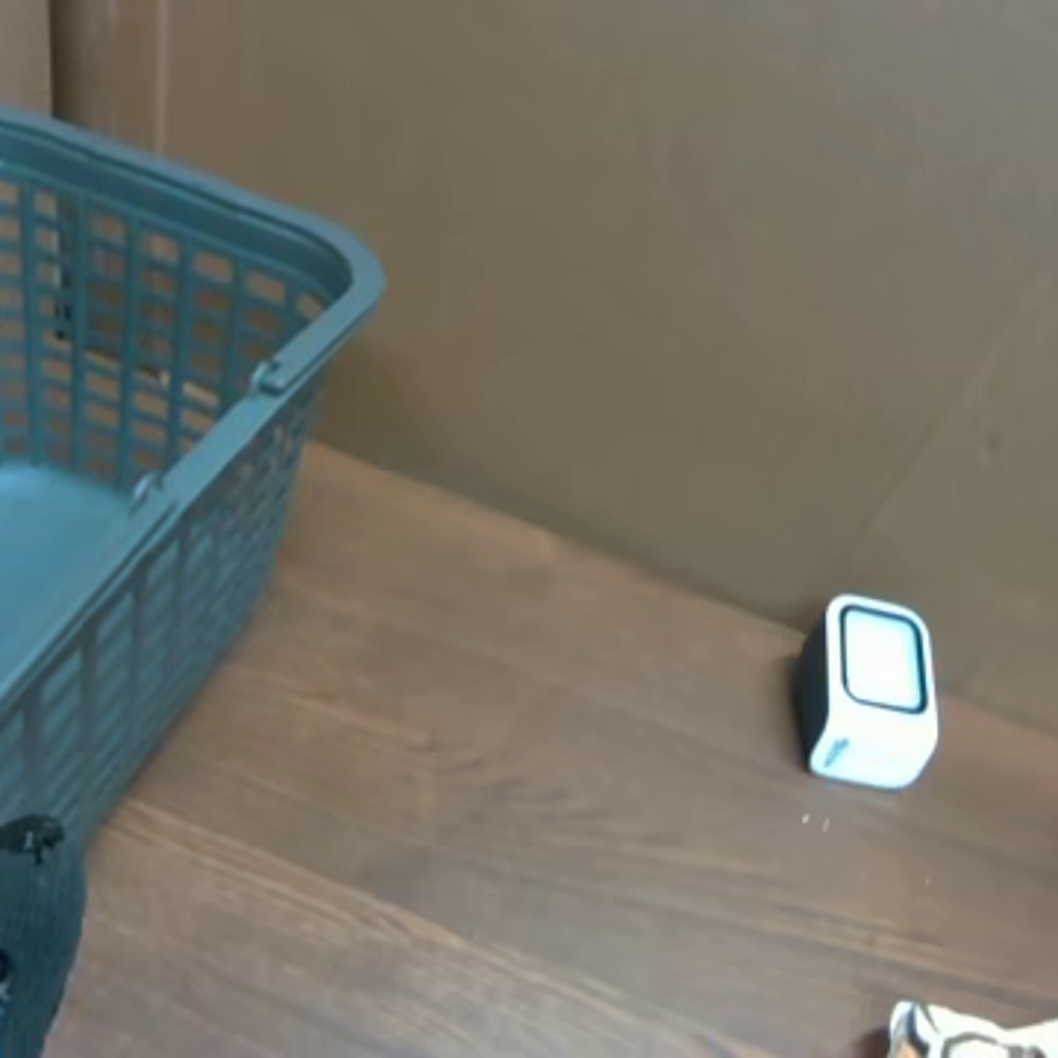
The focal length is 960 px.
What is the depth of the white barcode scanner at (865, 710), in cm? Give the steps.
Real size ≈ 14.0 cm
Edges: (865, 598), (865, 783)
Size in pixels = 783 - 598 = 185 px
Distance = focal length × real size / size in pixels = 960 × 14.0 / 185 = 72.6 cm
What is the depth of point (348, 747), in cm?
62.7
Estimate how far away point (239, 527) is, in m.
0.52
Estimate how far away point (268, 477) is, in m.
0.52
